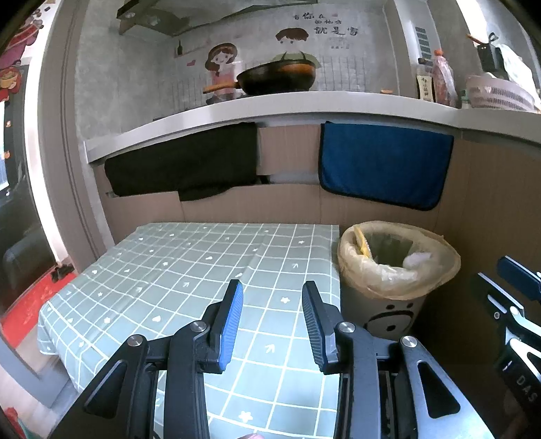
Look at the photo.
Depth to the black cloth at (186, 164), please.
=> It's 58.8 cm away.
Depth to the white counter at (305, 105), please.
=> It's 45.0 cm away.
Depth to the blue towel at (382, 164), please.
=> It's 47.8 cm away.
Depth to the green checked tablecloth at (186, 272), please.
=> It's 40.6 cm away.
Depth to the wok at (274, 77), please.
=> It's 61.9 cm away.
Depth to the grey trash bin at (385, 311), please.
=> It's 33.8 cm away.
